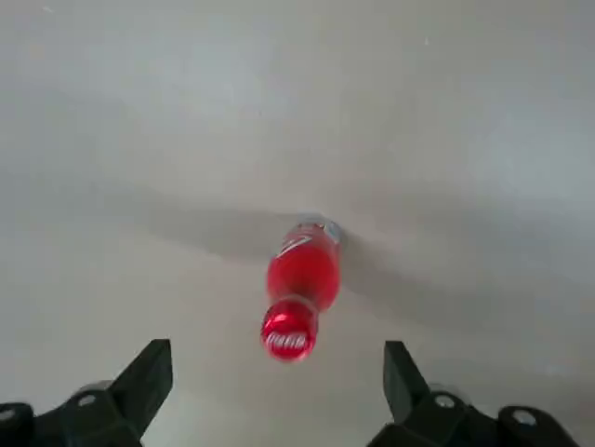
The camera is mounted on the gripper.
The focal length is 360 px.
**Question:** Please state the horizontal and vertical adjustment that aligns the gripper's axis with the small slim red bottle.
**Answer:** right 1.0 cm / up 1.2 cm

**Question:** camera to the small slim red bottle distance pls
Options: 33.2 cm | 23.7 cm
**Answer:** 23.7 cm

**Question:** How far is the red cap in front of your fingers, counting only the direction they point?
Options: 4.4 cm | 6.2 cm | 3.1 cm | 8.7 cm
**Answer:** 3.1 cm

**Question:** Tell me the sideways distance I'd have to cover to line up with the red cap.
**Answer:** right 0.3 cm

